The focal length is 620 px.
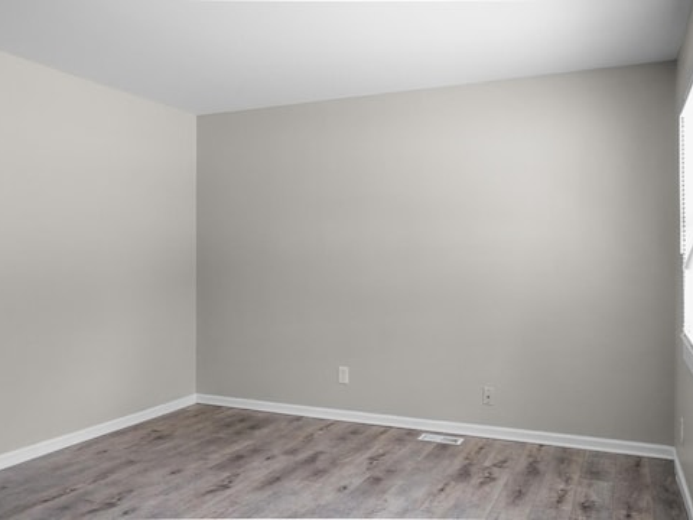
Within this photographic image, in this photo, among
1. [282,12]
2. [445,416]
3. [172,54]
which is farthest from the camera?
[445,416]

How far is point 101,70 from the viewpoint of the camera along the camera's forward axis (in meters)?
4.04

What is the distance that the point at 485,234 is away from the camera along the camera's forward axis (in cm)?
429

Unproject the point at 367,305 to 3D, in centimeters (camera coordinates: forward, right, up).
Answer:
(469, 16, -34)

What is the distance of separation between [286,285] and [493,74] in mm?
2219

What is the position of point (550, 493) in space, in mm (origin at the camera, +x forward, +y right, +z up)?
(3288, 1078, -1231)

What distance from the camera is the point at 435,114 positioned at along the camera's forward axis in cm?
446

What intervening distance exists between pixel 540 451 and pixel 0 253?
11.7 ft

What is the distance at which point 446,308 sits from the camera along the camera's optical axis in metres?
4.42

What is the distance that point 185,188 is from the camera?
5226mm

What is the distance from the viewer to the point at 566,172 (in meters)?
4.07

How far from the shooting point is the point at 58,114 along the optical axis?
13.3ft

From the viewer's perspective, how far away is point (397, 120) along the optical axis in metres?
4.59

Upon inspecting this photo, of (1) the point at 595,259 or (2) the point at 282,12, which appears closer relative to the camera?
(2) the point at 282,12

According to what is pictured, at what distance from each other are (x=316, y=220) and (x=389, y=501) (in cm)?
235

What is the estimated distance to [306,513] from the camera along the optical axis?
3019mm

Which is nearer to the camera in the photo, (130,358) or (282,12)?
(282,12)

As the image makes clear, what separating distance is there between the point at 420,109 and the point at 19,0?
8.62 feet

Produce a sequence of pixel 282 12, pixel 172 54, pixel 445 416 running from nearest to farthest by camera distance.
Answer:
pixel 282 12
pixel 172 54
pixel 445 416

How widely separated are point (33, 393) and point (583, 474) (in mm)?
3359

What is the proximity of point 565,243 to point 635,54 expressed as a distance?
3.96 ft

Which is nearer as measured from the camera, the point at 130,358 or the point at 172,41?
the point at 172,41

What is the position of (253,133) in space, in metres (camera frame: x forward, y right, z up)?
(5.12, -0.77, 1.04)
